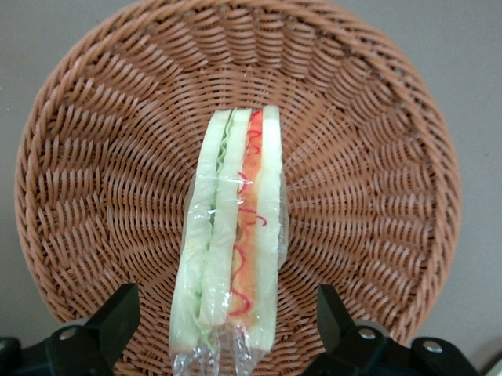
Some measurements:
1. I need the basket at (369, 140) at the sandwich at (231, 236). Do I move it left or right in the picture?
Left
2. Would the fingertips go beyond being level with the basket at (369, 140) if the gripper moved 54 millimeters the way it points? Answer yes or no.
No
3. The sandwich at (231, 236) stays where it is. Does the basket at (369, 140) need to move up or down in the image to get there?
Down
